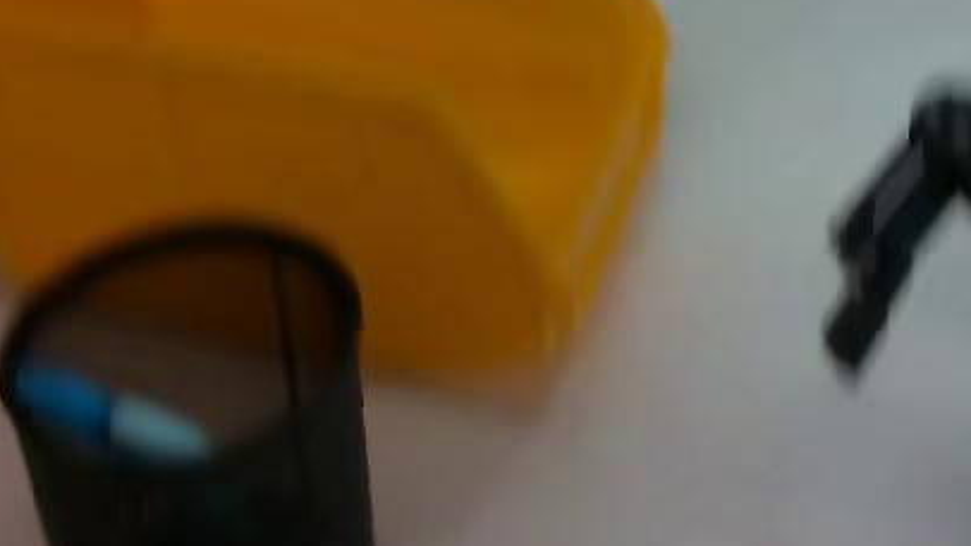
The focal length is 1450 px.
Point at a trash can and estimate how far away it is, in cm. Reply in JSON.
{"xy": [180, 391], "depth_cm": 39.2}
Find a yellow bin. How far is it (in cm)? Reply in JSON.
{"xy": [388, 120], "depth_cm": 40.8}
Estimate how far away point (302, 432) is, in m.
0.325
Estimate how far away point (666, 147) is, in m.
0.579
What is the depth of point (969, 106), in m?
0.360
